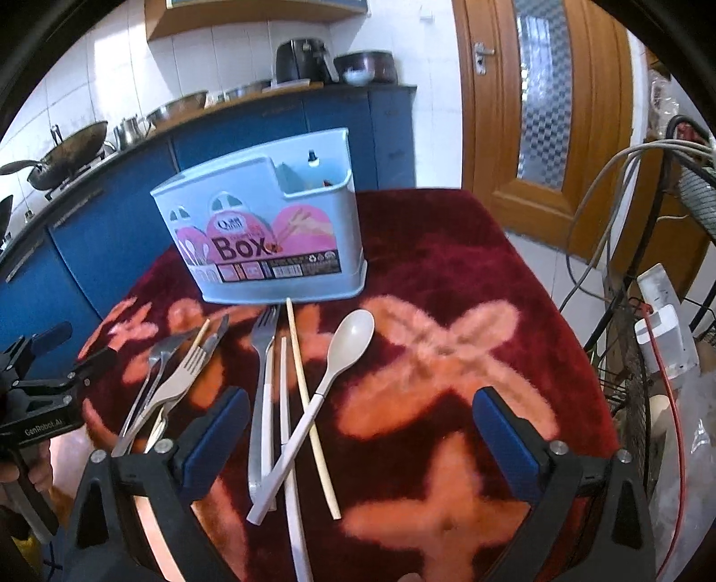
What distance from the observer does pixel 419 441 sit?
0.142 m

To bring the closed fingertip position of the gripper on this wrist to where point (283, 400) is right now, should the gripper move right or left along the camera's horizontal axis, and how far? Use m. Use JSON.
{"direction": "left", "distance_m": 0.050}

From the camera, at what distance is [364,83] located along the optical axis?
0.909m

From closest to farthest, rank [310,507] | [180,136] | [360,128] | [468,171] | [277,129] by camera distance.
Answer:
[310,507], [180,136], [277,129], [360,128], [468,171]

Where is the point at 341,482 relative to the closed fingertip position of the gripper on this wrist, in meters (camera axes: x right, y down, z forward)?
(-0.011, 0.057, 0.001)

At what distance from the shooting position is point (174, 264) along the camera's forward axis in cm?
36.7

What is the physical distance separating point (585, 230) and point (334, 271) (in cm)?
147.5

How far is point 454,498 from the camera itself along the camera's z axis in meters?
0.114

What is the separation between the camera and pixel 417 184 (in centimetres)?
152.9

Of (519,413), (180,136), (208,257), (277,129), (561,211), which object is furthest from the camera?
(561,211)

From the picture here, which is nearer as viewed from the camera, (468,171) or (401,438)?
(401,438)

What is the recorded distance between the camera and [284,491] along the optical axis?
0.125 meters

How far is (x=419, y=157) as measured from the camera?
1400 millimetres

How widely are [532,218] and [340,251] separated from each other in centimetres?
142.4

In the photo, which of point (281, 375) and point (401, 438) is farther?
point (281, 375)

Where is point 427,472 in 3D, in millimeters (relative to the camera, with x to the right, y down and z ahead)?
(37, 87, 128)

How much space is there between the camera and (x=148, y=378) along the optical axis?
194 mm

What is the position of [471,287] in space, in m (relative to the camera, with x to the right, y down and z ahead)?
(0.107, -0.023, 0.245)

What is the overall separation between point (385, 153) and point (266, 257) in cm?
122.4

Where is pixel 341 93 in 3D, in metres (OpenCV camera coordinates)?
(-0.068, -0.839, 0.812)

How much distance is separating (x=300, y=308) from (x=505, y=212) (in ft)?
4.733

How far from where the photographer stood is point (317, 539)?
0.346ft

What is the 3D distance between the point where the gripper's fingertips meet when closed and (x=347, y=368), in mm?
61

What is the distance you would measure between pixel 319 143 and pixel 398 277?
0.487ft

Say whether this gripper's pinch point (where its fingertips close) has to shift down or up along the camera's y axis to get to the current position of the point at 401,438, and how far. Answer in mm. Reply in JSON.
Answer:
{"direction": "down", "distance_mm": 37}

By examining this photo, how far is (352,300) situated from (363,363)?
2.98 inches

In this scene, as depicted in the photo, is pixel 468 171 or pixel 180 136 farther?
pixel 468 171
